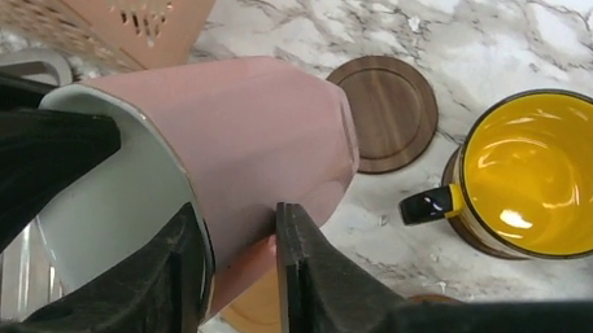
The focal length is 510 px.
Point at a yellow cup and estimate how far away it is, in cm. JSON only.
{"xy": [549, 175], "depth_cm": 32.9}
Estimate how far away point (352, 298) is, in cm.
7.9
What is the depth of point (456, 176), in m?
0.283
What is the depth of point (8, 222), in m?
0.154
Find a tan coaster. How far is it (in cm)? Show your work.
Location: (393, 101)
Endpoints: (370, 55), (407, 163)
Span in pixels = √((407 − 370)² + (163 − 55)²) = 114 px
Actual span ≈ 8.6 cm
Depth = focal length × actual span / span in pixels = 510 × 8.6 / 114 = 38.5 cm
